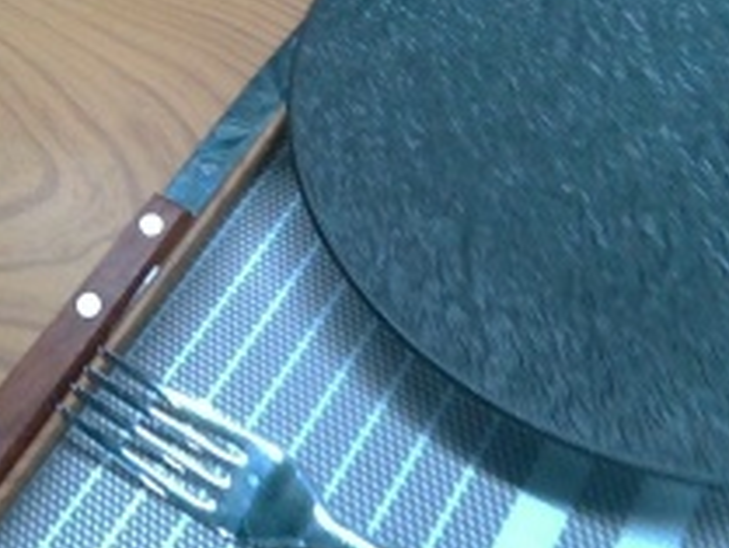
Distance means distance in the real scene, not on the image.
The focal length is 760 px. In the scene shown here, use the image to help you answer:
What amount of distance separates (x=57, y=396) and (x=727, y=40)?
0.675 ft

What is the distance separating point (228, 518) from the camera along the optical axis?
0.572 ft

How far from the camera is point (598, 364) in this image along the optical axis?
17.4cm

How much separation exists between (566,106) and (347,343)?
0.09 meters

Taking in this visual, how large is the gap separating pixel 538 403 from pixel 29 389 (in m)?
0.12

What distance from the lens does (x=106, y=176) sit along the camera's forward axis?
219 millimetres

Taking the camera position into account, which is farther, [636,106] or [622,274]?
[636,106]

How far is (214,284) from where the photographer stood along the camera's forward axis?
0.20 meters

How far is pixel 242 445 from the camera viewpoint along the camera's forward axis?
18.3 centimetres

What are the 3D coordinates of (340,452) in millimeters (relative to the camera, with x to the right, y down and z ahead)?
(-6, 43, 183)

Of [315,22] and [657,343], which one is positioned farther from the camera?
[315,22]

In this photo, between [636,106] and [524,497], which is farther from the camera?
[636,106]

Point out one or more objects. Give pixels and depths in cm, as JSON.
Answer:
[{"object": "fork", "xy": [319, 525], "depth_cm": 17.3}]

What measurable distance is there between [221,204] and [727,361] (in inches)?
5.12

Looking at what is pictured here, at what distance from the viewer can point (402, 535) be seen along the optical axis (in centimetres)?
17.4

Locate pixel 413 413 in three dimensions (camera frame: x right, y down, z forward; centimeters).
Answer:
(1.1, 3.4, 18.7)

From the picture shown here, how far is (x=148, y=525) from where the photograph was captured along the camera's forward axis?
0.574 feet

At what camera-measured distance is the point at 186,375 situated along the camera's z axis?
0.632ft
